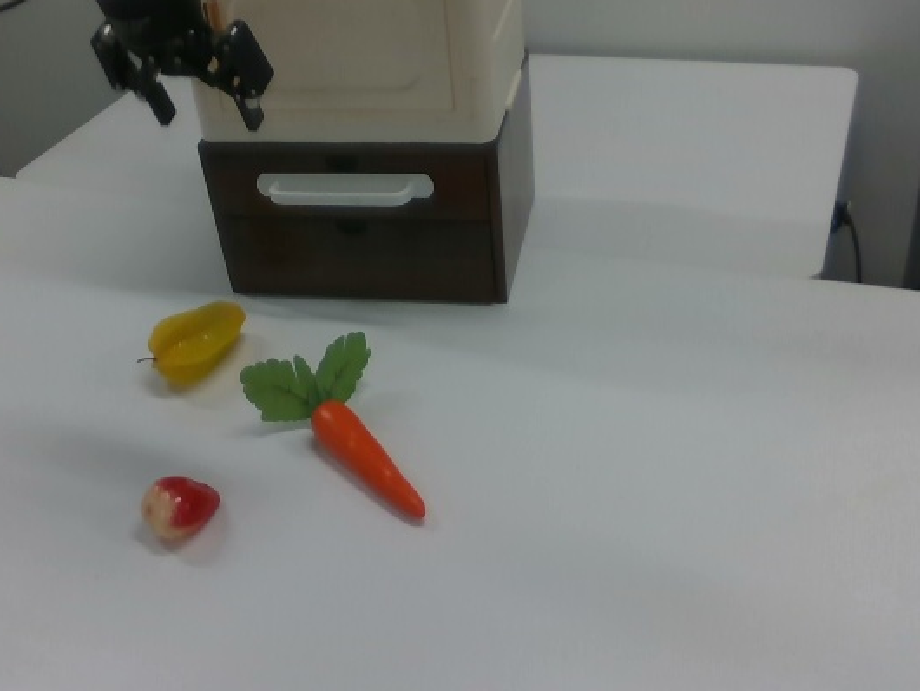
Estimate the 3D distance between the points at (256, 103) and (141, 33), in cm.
12.0
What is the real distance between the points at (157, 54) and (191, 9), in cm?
5.9
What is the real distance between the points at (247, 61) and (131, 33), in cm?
9.4
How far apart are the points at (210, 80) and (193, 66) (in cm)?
1.8
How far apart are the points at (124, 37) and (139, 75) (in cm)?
6.6
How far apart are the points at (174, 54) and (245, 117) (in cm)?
8.4
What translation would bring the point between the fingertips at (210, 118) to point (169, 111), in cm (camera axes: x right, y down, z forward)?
-4.0, -0.8, 1.4
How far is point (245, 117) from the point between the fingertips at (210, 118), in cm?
5.1
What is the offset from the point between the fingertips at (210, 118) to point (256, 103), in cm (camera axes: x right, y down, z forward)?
4.5, -0.7, -4.1
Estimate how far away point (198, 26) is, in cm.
85.1
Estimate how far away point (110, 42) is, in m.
0.90
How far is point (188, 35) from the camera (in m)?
0.85
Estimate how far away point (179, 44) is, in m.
0.86
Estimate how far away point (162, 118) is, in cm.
95.4
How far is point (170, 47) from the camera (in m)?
0.87
